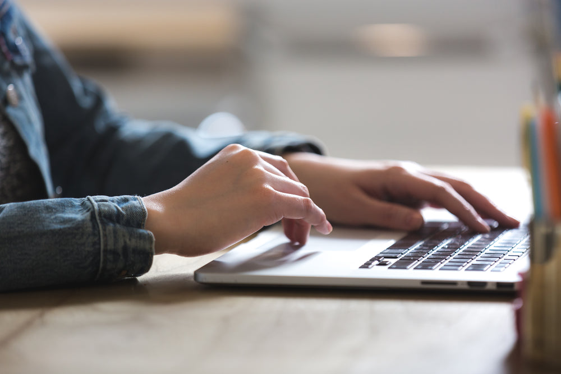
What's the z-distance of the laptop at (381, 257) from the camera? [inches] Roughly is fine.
Approximately 28in
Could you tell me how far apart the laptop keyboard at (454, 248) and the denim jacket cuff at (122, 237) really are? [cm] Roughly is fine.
Approximately 23cm
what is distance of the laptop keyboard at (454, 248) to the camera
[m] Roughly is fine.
Approximately 0.73m
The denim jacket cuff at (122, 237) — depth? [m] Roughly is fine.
Approximately 0.70m
